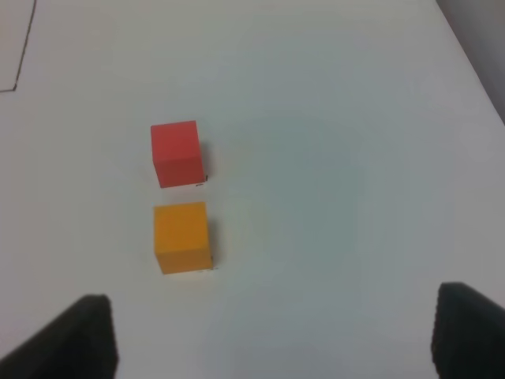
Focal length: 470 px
Q1. How far in the gripper's pointing direction does the orange cube @ 182,235 lie beyond the fingertips, in millimeters? Leave out the unit.
A1. 216

Q2. By how much, and which way, is the orange cube @ 182,235 off to the side of the gripper, in millimeters? Leave out the unit. Count right as positive.
A2. -55

Q3. Please report the distance between the fingertips and the red cube @ 175,152. In millimeters, please. Leave out the unit.
A3. 293

